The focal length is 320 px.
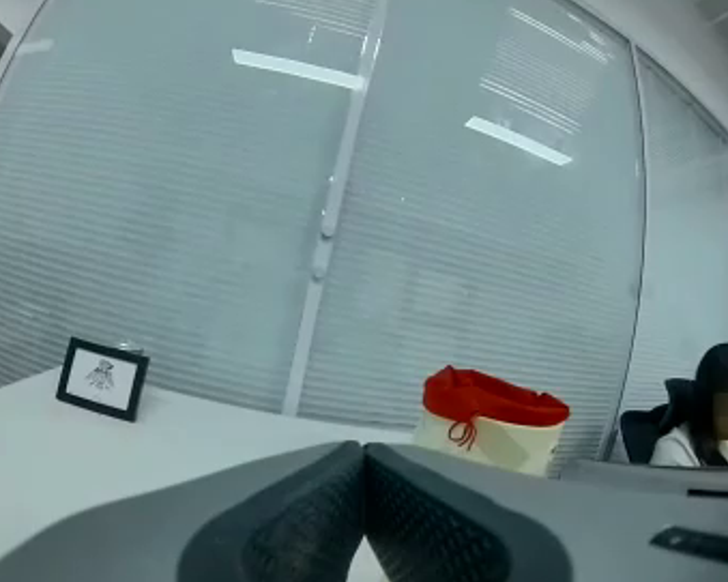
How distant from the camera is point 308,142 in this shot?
2.241ft

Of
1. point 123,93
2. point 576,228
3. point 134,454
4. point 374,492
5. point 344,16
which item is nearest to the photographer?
point 374,492

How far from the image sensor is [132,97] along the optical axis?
1.942 feet

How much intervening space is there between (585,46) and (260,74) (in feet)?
3.699

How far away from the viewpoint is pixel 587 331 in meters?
0.838

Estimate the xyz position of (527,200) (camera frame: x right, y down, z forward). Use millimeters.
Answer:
(435, -238, 793)

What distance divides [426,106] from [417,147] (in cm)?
12.1

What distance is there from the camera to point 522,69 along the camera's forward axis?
0.800 m

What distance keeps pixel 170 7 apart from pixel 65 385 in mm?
920

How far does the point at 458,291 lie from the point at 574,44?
1.014 meters

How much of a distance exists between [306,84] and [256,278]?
1.544ft

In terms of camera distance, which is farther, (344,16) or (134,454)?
(344,16)

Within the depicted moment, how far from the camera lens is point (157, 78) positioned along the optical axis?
23.75 inches

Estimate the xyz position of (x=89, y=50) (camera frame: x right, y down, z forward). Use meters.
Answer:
(-0.710, -0.618, 0.555)

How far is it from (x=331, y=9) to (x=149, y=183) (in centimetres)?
64.6

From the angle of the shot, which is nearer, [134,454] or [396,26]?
[134,454]

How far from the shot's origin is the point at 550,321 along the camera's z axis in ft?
2.657

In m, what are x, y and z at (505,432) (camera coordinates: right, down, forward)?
(0.141, 0.142, 0.296)

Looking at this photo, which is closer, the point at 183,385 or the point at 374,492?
the point at 374,492

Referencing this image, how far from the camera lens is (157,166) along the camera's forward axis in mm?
614

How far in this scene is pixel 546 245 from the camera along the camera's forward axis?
2.642ft

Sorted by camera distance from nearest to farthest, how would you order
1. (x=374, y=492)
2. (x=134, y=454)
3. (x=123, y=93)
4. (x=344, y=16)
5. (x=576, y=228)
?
(x=374, y=492), (x=134, y=454), (x=123, y=93), (x=344, y=16), (x=576, y=228)

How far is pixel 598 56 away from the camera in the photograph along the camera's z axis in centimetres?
87.3
